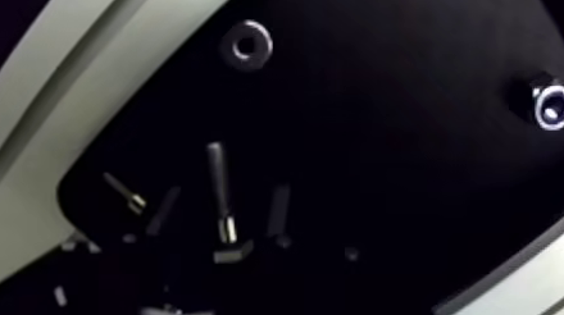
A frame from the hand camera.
> Estimate how far the socket-head bolt @ x=555, y=105 lies from pixel x=465, y=178 in the physical scene. (Unit: m) A rough figure will do. Use a full sentence.
Taking depth into account, pixel x=465, y=178 and the socket-head bolt @ x=555, y=105 are 0.05 m apart.
> Are the camera and the long dark bolt @ x=217, y=186 separated by more than 0.32 m? Yes or no?
no
> Straight-line distance, the washer @ x=245, y=39 to the long dark bolt @ x=217, y=186 (m)? A rough figure will do. Use a full sentence.
The direct distance between the washer @ x=245, y=39 and the long dark bolt @ x=217, y=186 works out to 0.05 m.
> The small screw @ x=127, y=192 — depth (m)? A rough figure will do. Use a full sentence.
The small screw @ x=127, y=192 has a depth from the camera of 0.19 m.
